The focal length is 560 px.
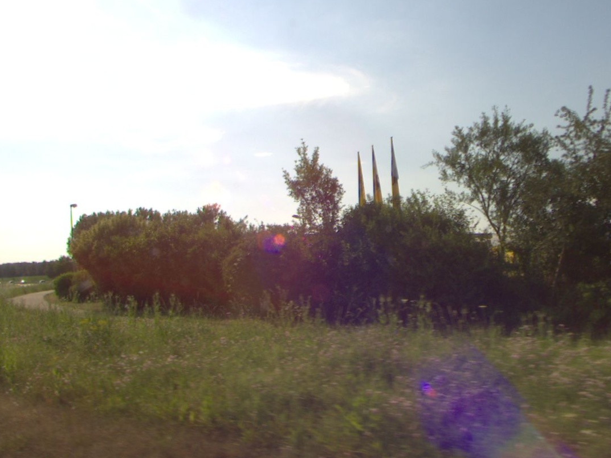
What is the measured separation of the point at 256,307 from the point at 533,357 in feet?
39.2

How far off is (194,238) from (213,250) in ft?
2.76

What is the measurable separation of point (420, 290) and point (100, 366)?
7.64 meters

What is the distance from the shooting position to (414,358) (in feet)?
19.3

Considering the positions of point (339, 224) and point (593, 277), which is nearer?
point (593, 277)

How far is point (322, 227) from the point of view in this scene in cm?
1641

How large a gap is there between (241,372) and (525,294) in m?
8.18

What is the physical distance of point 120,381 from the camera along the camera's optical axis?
5796mm

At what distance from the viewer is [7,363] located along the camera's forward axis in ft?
25.6

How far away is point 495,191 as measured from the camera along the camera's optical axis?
14.2m

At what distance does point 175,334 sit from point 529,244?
861 cm

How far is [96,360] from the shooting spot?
25.8 feet

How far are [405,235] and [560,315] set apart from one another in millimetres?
3776

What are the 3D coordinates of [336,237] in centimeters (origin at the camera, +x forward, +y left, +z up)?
(1541, -86, -23)

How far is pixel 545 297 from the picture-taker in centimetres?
1244

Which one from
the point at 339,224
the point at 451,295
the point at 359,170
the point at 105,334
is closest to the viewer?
the point at 105,334

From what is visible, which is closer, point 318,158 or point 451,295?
point 451,295

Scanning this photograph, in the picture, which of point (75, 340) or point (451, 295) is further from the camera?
point (451, 295)

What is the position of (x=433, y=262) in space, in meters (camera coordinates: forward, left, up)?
(12.74, -2.97, -0.75)

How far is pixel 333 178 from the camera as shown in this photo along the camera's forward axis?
17118mm

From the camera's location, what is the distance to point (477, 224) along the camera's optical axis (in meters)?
12.8

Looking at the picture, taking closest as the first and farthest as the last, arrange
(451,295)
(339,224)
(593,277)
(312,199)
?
1. (451,295)
2. (593,277)
3. (339,224)
4. (312,199)

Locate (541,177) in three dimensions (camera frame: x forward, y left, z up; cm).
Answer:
(1310, -561, 118)
